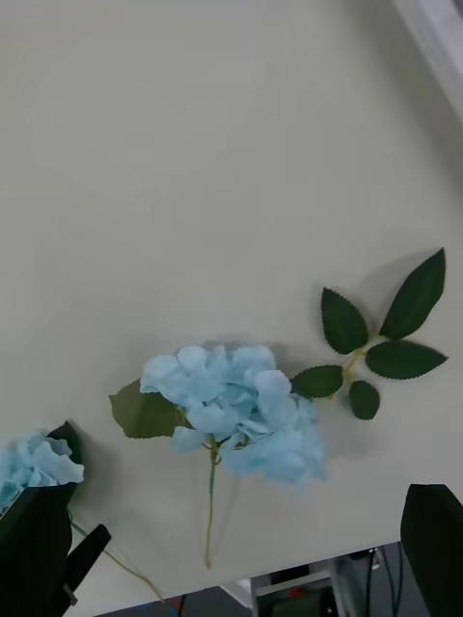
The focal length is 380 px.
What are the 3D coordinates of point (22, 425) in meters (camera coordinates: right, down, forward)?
(-0.239, 0.136, 0.441)

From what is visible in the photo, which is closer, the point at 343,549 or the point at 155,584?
the point at 343,549

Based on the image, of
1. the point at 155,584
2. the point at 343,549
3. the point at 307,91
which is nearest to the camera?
the point at 307,91

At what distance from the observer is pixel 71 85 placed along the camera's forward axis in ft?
0.95

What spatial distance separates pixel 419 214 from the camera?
0.27 metres

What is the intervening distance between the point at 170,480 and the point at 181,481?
1.4 centimetres

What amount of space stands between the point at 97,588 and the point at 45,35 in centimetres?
64.8

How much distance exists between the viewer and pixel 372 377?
0.32m

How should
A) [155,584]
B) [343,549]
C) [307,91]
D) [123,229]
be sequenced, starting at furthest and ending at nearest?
[155,584]
[343,549]
[123,229]
[307,91]

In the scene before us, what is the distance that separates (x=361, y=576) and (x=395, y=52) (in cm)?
77.3

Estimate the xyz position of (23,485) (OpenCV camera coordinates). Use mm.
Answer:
(-217, 188, 402)

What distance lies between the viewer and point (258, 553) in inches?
16.71

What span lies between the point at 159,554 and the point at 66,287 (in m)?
0.35

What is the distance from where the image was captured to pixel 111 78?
0.923ft

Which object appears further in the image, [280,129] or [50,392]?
[50,392]

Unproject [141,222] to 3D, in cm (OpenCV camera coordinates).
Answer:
(-7.1, -7.3, 31.7)

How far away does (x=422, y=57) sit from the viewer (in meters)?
0.23

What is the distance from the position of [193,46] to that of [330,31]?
9.2cm

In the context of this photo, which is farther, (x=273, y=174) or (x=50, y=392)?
(x=50, y=392)

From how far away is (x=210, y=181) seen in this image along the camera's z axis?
29.1 centimetres

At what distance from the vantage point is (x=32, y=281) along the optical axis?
364mm

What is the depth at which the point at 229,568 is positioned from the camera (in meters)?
0.45

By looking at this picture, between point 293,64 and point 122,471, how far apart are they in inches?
16.70
